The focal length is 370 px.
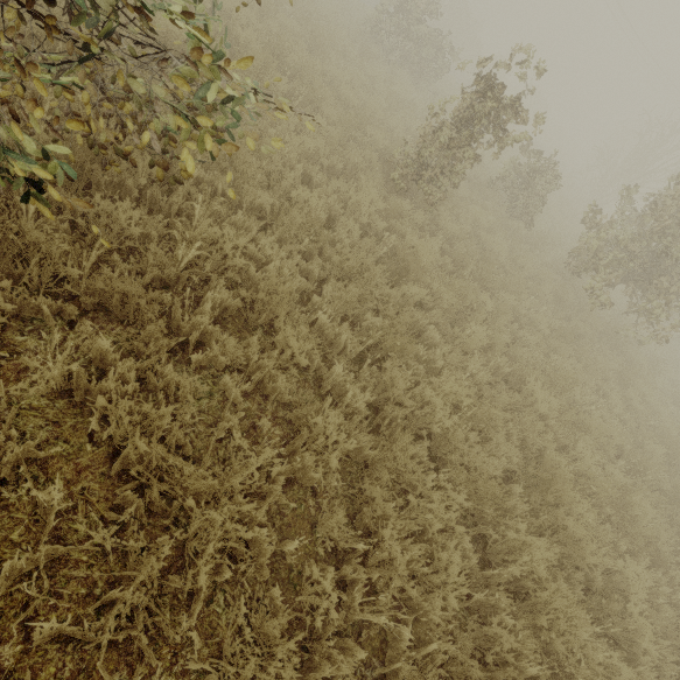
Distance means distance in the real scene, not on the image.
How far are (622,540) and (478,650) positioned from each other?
346 cm

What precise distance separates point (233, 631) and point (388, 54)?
19.2 m

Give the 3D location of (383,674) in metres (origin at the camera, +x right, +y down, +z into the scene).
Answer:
(0.34, 2.69, 3.07)

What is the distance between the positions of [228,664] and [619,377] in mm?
10580

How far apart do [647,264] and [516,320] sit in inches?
145

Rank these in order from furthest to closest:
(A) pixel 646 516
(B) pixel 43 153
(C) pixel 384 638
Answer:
(A) pixel 646 516 > (C) pixel 384 638 > (B) pixel 43 153

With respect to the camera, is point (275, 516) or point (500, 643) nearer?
point (275, 516)

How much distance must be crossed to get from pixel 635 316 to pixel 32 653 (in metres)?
17.4

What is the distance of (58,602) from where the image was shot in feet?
7.38

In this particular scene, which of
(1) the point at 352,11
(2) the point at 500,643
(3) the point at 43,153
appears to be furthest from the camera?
(1) the point at 352,11

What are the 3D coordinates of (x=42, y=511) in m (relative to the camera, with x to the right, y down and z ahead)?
(-1.88, 1.08, 2.35)

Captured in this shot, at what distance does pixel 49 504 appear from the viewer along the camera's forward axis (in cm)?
227

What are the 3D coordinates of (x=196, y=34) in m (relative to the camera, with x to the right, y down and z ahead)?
(-0.72, -1.52, 1.81)

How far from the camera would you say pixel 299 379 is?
4.18 metres

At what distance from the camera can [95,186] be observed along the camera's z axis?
3828 millimetres

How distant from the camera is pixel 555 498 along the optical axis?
4.84 m

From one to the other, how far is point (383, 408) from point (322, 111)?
6.62m

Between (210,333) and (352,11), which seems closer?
(210,333)

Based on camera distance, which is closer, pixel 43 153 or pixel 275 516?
pixel 43 153

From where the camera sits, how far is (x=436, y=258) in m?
7.28

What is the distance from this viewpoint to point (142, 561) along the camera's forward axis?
236 centimetres

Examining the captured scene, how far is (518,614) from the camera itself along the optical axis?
3791 mm

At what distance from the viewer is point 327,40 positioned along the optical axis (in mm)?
10683
